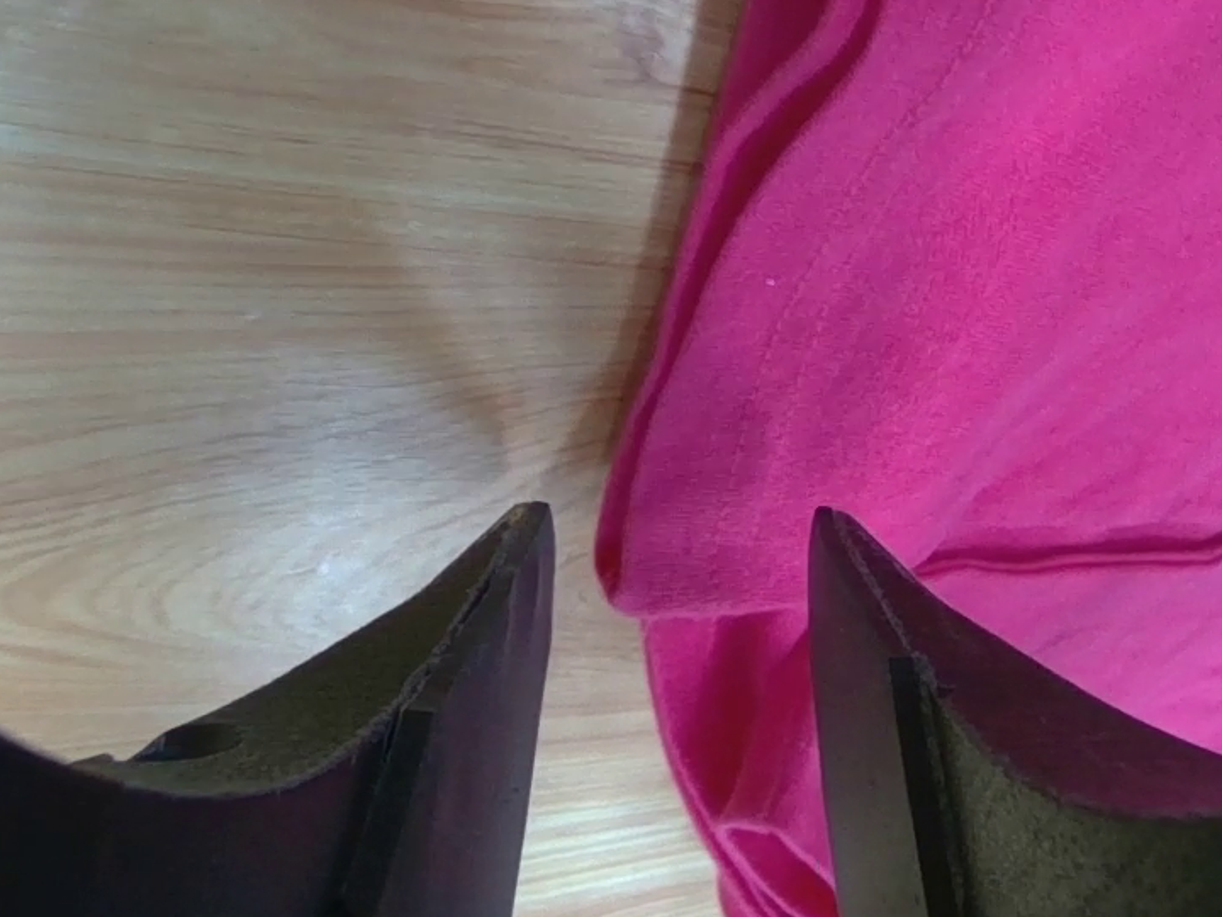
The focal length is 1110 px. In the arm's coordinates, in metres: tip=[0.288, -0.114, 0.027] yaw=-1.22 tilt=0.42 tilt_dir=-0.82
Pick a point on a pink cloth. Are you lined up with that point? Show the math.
Pink cloth: pixel (1209, 292)
Where the gripper would land: (644, 465)
Gap right in the picture ≈ 0.104 m
Gap up in the picture ≈ 0.002 m
Picture right, in the arm's axes = (cos(yaw), sin(yaw)) = (cos(-1.22), sin(-1.22)) = (0.344, -0.939)
Picture up, in the arm's axes = (-sin(yaw), cos(yaw)) = (0.939, 0.344)
Move = gap right * picture right + gap up * picture up = 0.104 * (0.344, -0.939) + 0.002 * (0.939, 0.344) = (0.038, -0.097) m
New position = tip + move = (0.288, -0.114) + (0.038, -0.097) = (0.326, -0.211) m
Distance to move = sqrt(0.038^2 + (-0.097)^2) = 0.104 m
Lined up (within 0.02 m)? 0.104 >= 0.02, so no
